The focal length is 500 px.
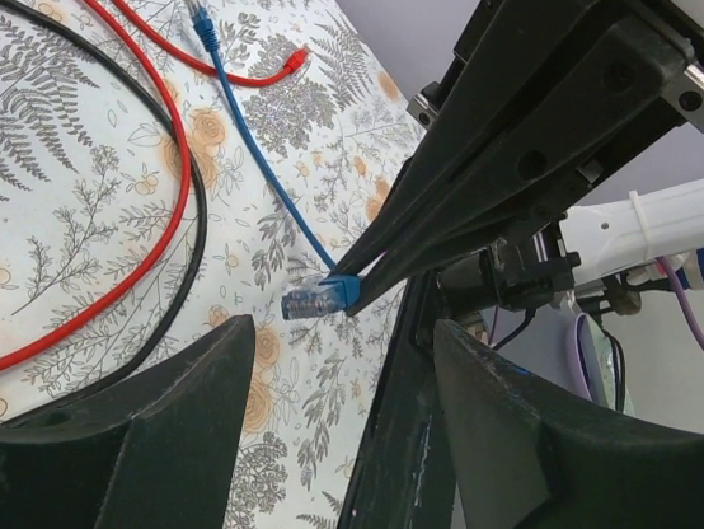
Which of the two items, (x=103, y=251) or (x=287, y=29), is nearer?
(x=103, y=251)

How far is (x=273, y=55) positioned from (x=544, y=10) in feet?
1.266

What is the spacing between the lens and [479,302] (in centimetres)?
52.8

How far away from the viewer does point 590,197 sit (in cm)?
72.1

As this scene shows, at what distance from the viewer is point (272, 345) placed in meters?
0.356

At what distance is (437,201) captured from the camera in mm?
166

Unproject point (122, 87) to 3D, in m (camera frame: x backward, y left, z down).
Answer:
(-0.332, 0.154, -0.119)

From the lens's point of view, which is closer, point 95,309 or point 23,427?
point 23,427

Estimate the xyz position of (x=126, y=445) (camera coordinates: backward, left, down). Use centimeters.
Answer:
(-6.4, 3.0, 2.4)

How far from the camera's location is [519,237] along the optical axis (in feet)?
0.685

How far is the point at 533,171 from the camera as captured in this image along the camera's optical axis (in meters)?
0.156

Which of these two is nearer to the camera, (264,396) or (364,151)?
(264,396)

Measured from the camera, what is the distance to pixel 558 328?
2.674 ft

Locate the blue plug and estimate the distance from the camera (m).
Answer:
(319, 299), 0.144 m

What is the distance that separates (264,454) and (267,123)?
27.1 cm

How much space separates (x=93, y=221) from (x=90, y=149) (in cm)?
4.8

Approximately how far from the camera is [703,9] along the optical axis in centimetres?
13.4

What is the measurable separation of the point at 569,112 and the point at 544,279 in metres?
0.345
